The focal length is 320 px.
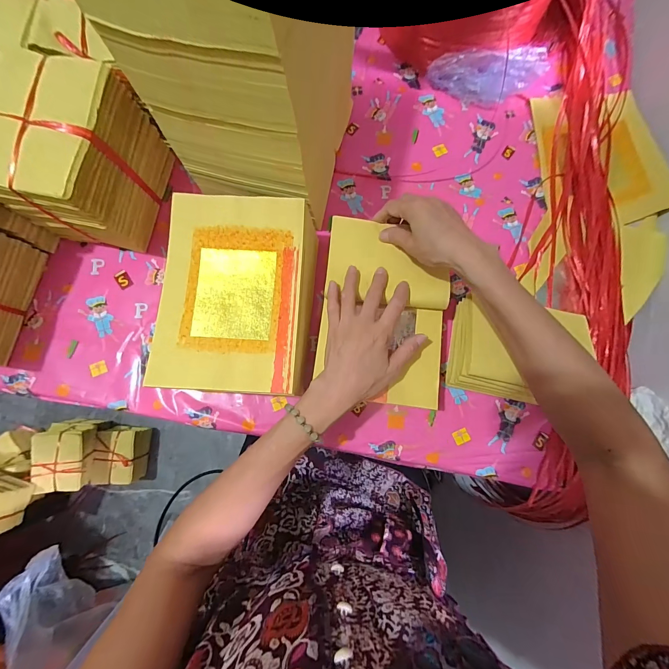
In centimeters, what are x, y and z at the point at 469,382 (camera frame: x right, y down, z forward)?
(16.7, 6.0, 39.2)

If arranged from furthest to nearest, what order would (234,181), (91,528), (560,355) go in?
(91,528)
(234,181)
(560,355)

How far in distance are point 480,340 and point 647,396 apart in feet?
0.780

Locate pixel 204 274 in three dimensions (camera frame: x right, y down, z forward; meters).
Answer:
(-0.155, -0.071, 0.377)

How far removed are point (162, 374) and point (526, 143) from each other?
63.2 cm

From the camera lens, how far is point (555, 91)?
0.528 m

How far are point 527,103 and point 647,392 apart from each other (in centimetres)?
47.3

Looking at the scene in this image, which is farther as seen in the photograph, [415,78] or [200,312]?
[415,78]

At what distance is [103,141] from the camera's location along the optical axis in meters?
0.347

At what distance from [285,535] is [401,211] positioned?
45.2 centimetres

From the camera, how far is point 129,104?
1.221 ft

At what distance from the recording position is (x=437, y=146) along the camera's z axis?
0.504 meters

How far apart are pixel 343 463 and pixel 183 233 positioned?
0.465 m

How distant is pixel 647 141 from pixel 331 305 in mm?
543

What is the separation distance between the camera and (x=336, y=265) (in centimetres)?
41.0

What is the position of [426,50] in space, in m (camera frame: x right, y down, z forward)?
(0.147, -0.456, 0.508)

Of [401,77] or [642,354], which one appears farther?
[401,77]

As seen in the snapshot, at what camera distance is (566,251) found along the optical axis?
471 millimetres

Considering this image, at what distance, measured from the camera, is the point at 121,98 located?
35.9cm

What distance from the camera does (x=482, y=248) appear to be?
32.2 cm

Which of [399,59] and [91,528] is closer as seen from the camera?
[399,59]

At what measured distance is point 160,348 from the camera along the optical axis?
350 mm

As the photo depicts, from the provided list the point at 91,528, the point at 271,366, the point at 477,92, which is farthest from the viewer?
the point at 91,528
